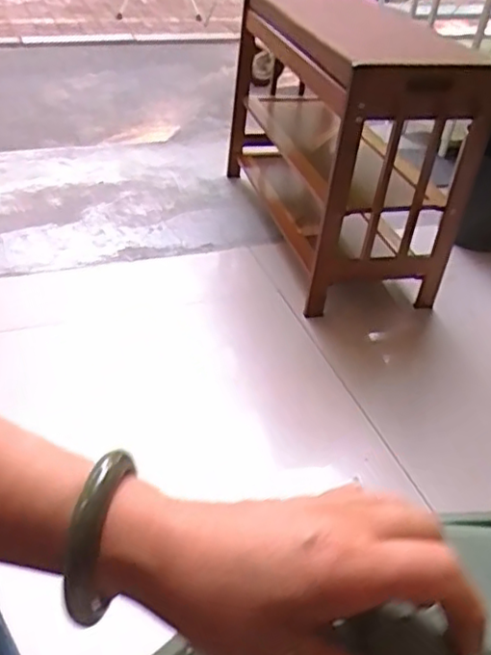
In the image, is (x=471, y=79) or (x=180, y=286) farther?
(x=180, y=286)

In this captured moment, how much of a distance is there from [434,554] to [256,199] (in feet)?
4.773

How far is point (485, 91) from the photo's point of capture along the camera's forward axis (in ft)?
3.664

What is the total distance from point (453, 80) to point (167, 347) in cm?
83.5

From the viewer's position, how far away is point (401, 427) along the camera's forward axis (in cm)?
153.6

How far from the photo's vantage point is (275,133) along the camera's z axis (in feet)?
6.072

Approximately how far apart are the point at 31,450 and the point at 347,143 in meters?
0.972

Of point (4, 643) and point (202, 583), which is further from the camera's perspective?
point (4, 643)

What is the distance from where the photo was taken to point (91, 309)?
1464 millimetres

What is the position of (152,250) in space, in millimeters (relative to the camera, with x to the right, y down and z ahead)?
(-220, -182, 1508)

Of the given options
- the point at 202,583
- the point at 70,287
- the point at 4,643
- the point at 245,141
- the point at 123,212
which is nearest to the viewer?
the point at 202,583

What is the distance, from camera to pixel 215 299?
151.1cm

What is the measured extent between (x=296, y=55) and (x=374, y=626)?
1614 millimetres

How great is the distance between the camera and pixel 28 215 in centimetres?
155.9

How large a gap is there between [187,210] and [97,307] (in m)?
0.384

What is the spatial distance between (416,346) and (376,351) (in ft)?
0.287

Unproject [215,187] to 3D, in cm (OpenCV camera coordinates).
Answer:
(-8.7, -40.3, 183.1)

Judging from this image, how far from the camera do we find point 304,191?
2072mm

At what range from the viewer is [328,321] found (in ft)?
4.585

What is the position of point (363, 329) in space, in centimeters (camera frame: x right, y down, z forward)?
(25.8, 0.4, 143.7)

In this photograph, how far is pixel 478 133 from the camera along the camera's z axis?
1.176 meters

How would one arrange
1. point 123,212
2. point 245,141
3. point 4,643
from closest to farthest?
point 4,643
point 123,212
point 245,141

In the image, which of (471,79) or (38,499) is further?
(471,79)
